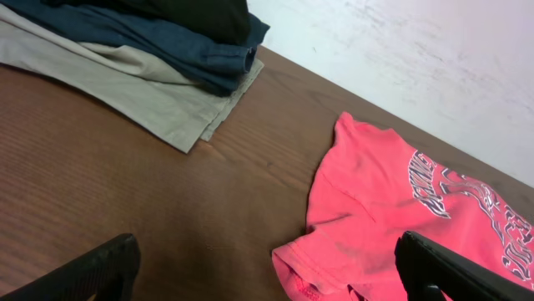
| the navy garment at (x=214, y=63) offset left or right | left: 6.1 cm |
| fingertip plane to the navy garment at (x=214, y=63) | 24.0 cm |
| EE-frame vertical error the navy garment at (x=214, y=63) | up: 2.7 cm |
